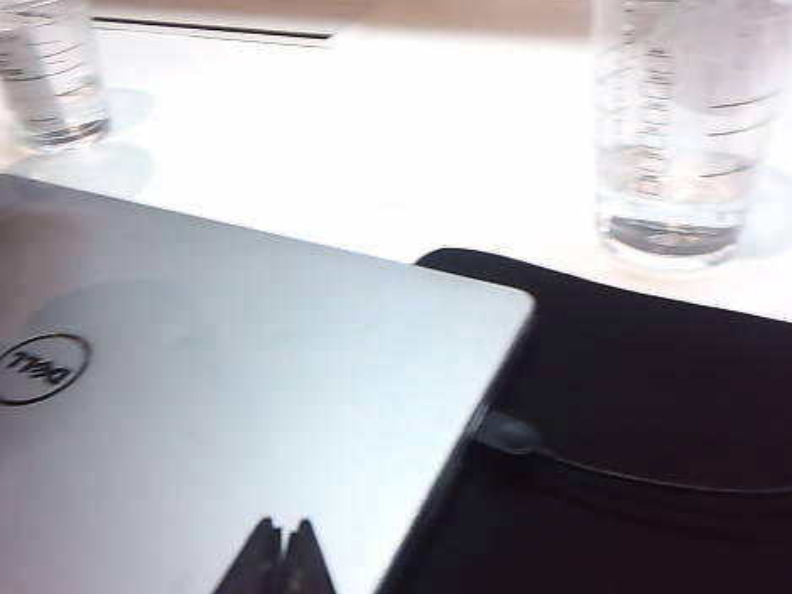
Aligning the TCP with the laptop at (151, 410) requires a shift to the left.
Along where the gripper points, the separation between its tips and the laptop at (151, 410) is 13.9 cm.
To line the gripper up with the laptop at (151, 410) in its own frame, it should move 6.8 cm left and 10.8 cm down.
